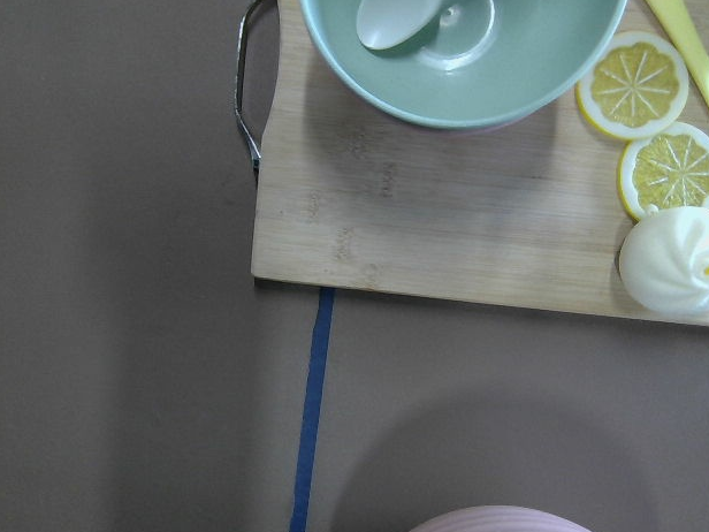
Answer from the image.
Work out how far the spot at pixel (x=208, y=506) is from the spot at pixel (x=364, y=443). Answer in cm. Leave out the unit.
10.2
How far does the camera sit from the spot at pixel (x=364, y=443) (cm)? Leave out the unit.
31.8
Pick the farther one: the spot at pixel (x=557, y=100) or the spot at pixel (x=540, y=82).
spot at pixel (x=557, y=100)
